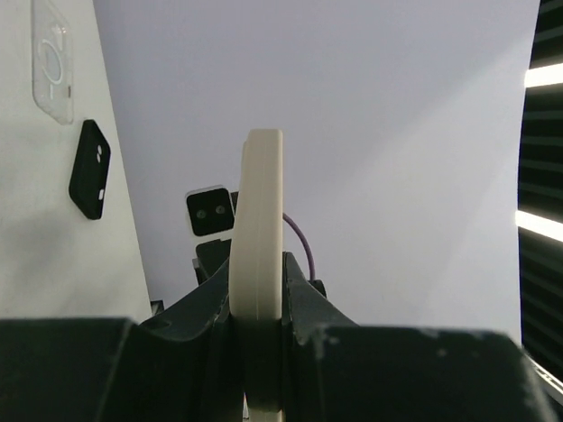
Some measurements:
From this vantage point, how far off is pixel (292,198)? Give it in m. around 0.804 meters
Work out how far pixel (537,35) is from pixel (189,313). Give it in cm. around 283.5 centimeters
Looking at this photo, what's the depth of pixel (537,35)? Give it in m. around 2.169 meters
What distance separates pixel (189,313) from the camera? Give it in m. around 0.081 meters
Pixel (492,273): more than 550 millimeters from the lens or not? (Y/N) Y
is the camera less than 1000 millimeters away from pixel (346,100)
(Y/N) Y
